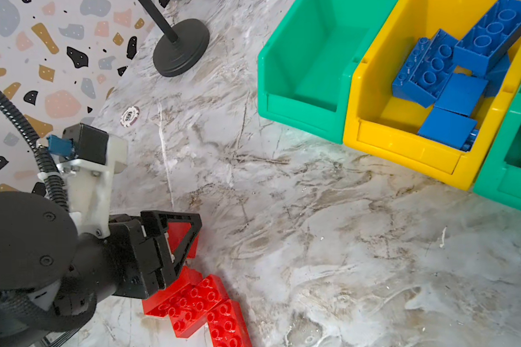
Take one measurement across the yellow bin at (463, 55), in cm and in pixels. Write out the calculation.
True size ≈ 12.4 cm
Opposite edges: (387, 19), (519, 82)
Apparent size = √((519 − 387)² + (82 − 19)²) = 146 px
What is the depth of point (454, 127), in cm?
27.1
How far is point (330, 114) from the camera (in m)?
0.318
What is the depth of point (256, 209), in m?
0.366
